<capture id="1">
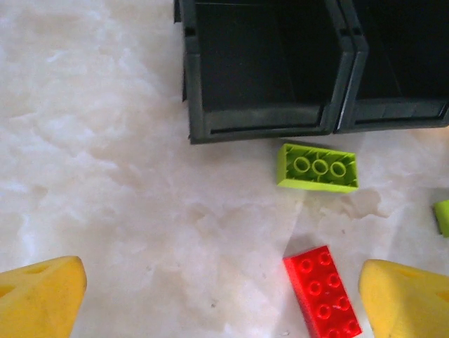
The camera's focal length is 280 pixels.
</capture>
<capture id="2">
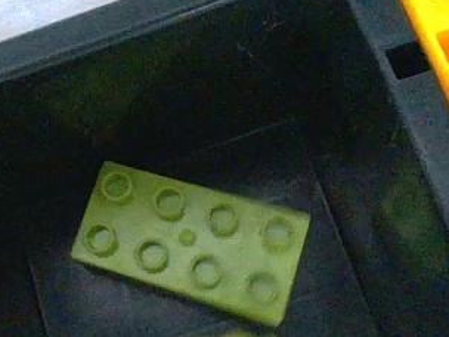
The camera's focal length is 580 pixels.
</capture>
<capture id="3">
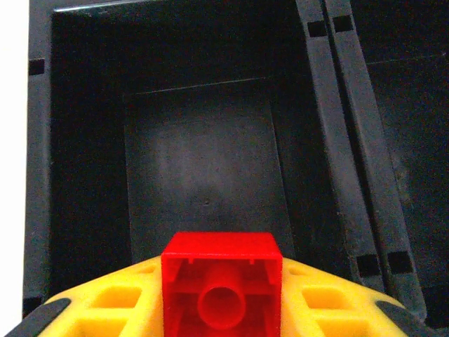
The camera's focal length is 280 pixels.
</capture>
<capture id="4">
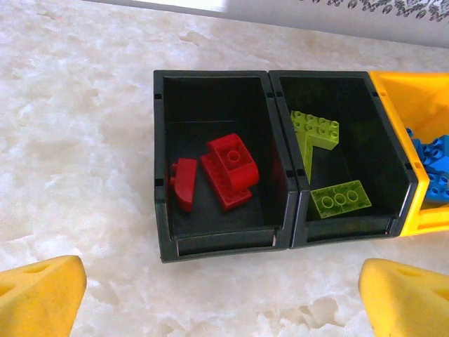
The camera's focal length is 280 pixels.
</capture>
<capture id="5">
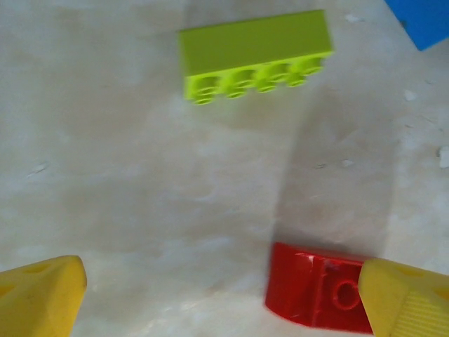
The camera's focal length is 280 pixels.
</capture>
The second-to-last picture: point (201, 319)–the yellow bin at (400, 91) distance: 34.3cm
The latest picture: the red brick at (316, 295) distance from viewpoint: 12.2cm
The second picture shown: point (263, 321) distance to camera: 15.9cm
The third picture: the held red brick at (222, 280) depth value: 6.6cm
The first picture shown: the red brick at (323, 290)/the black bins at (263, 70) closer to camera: the red brick
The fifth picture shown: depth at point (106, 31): 13.2cm
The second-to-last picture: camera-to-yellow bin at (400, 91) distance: 33.4cm
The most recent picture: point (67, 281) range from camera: 8.5cm
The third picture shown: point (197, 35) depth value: 13.7cm
